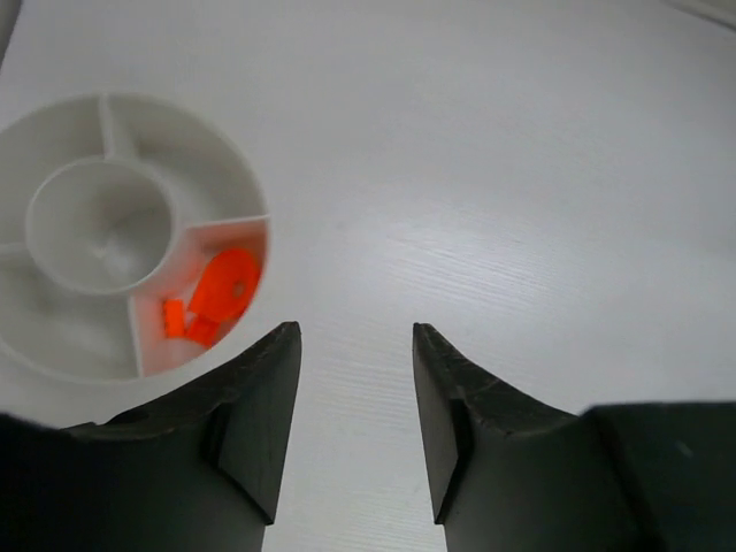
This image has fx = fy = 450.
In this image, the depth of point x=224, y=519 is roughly 0.08 m.
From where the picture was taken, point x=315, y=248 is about 0.34 m away.
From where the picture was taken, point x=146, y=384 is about 0.31 m away.
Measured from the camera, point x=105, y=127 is 0.23 m away.
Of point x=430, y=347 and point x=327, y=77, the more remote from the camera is point x=327, y=77.
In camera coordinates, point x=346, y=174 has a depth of 0.35 m.
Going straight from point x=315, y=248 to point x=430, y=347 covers 0.23 m.
